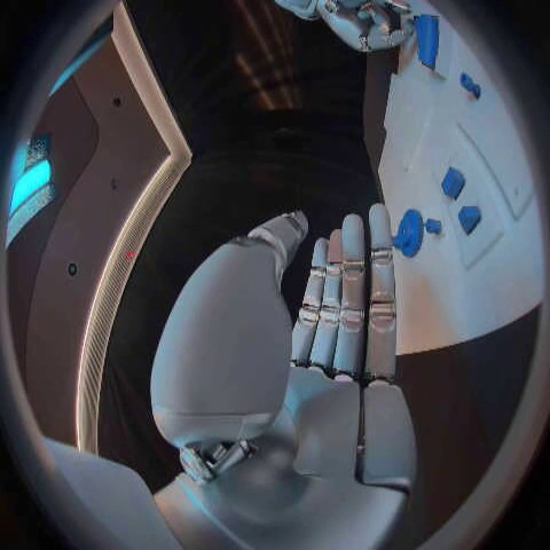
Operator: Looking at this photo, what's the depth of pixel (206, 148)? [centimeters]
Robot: 123.8
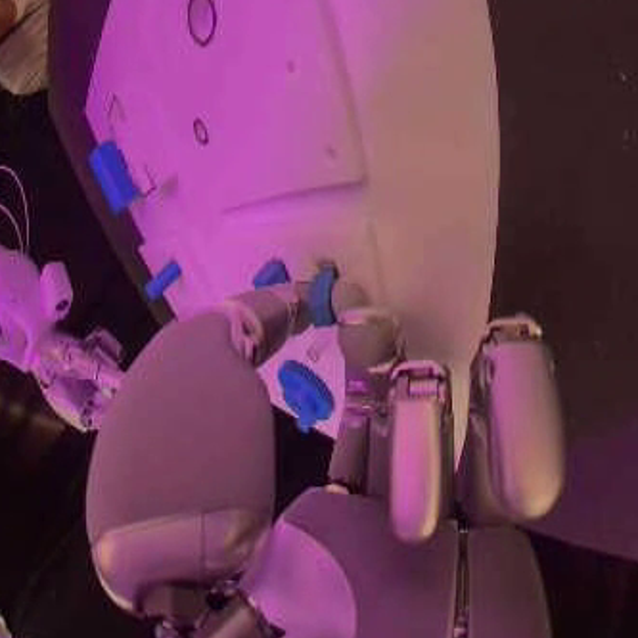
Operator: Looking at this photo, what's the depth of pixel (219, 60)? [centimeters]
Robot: 9.5
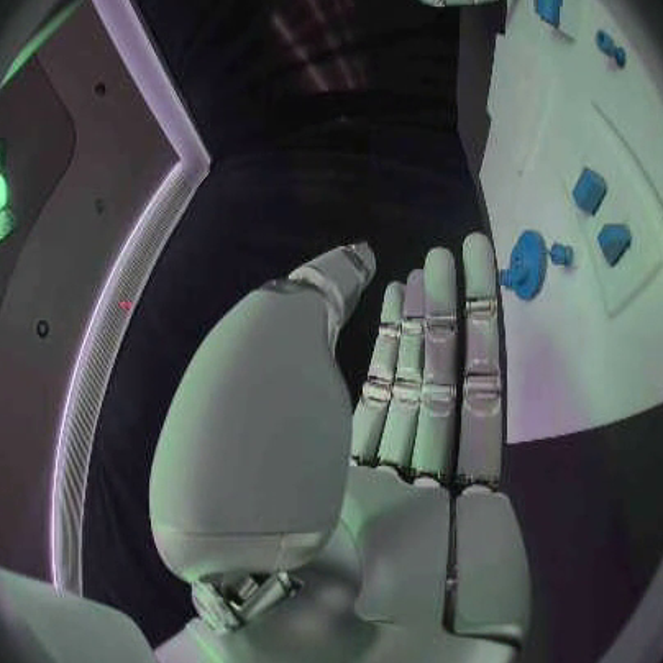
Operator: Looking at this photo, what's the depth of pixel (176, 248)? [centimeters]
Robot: 107.4
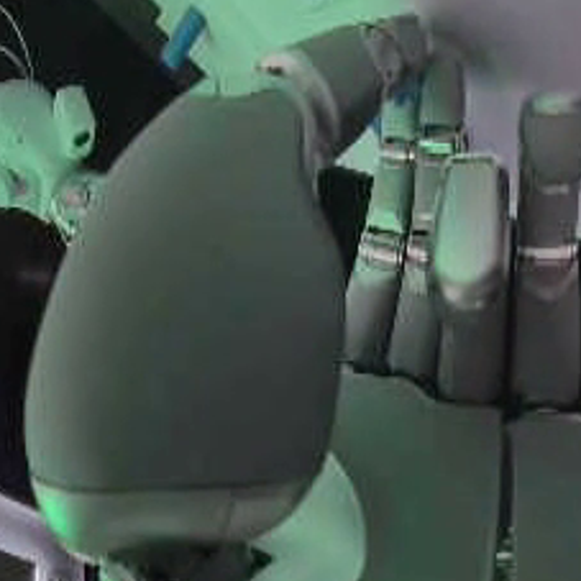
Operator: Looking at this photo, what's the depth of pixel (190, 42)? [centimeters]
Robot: 20.8
